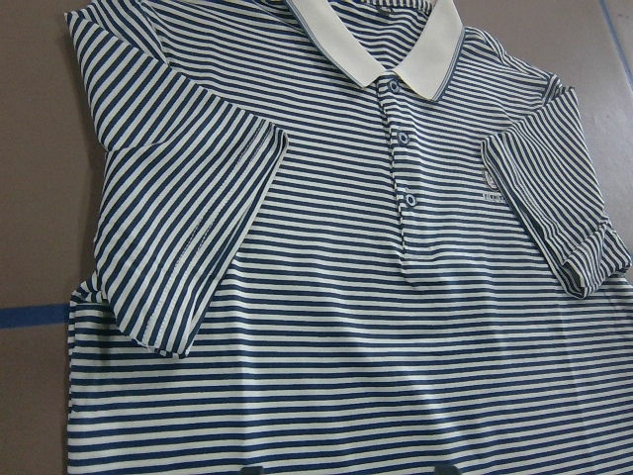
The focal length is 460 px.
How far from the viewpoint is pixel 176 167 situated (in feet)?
0.906

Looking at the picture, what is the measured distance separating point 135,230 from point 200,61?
13.3 cm

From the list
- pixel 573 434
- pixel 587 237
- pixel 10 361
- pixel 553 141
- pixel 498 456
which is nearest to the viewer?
pixel 10 361

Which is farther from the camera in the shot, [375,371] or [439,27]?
[439,27]

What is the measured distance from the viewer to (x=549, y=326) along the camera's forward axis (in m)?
0.369

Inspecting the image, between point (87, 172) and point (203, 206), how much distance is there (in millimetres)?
66

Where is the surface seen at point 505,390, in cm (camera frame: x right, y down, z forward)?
(13.7, 10.9, 33.2)

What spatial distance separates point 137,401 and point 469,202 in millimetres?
280

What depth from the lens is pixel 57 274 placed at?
0.239m

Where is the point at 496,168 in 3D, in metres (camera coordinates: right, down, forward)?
(0.154, -0.062, 0.397)

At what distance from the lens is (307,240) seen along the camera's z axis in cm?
30.2

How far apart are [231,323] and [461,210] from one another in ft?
0.679

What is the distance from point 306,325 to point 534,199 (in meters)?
0.251

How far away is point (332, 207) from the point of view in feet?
1.045

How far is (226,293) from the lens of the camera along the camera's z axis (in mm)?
267

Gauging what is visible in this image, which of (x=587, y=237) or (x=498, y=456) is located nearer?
(x=498, y=456)

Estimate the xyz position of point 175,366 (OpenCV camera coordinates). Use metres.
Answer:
(-0.076, 0.068, 0.246)

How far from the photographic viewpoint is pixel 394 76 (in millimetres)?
374

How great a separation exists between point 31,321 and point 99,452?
0.239 ft

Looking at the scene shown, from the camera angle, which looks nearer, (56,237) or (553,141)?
(56,237)

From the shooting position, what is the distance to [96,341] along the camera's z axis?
0.235 metres

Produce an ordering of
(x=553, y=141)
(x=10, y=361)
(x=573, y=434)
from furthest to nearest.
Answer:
(x=553, y=141), (x=573, y=434), (x=10, y=361)

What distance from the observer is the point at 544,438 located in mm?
334
